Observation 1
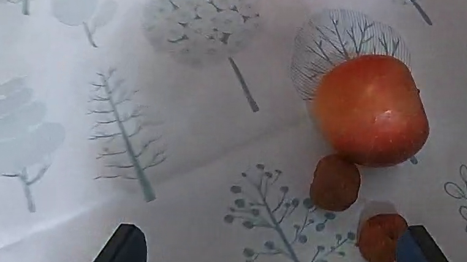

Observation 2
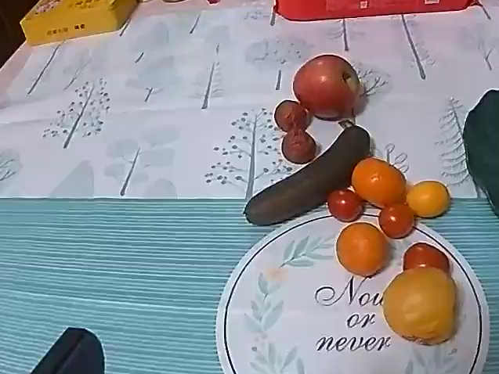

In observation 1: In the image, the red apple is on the right.
